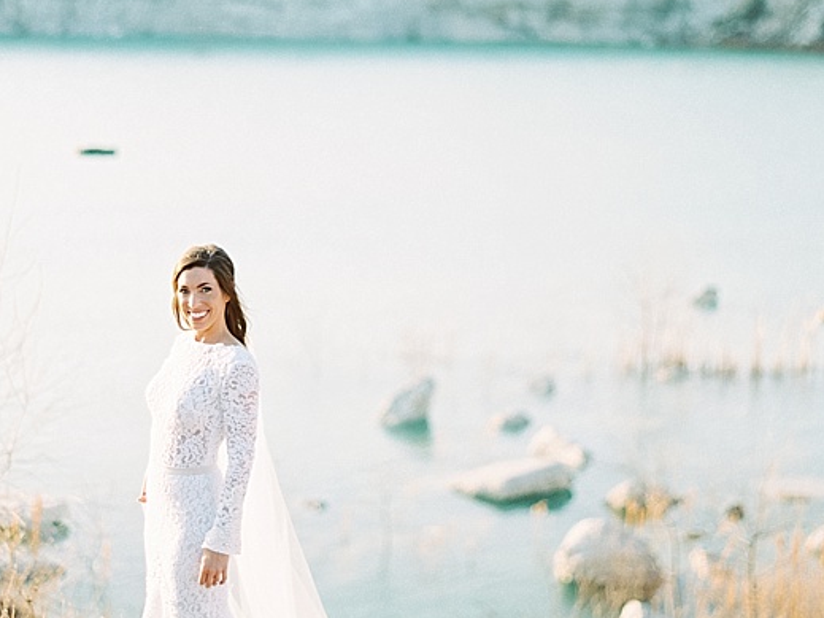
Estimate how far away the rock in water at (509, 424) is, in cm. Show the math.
Endpoints: (491, 423), (531, 423)
Actual size: about 37.3 cm
Size in the image = 531 - 491 = 40 px
Focal length: about 1470 px
Distance = focal length * actual size / size in the image = 1470 * 37.3 / 40 = 1370.8 cm
